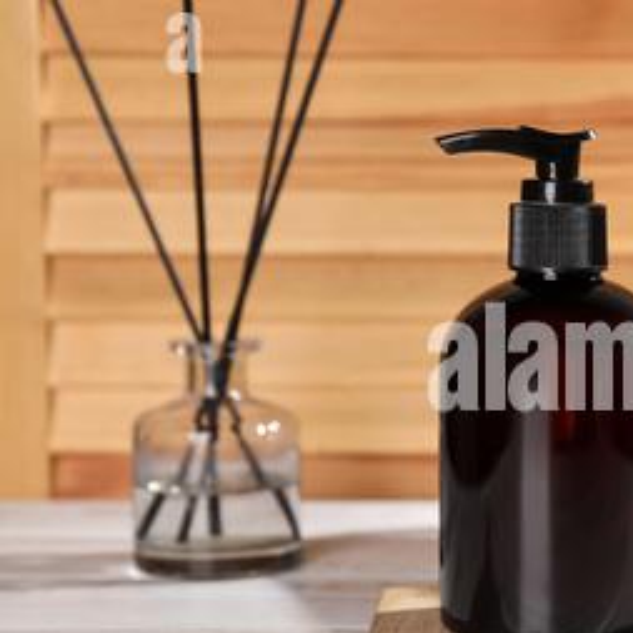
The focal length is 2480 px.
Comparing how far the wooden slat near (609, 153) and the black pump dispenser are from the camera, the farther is the wooden slat.
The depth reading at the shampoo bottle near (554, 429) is 32 in.
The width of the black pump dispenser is 2 in.
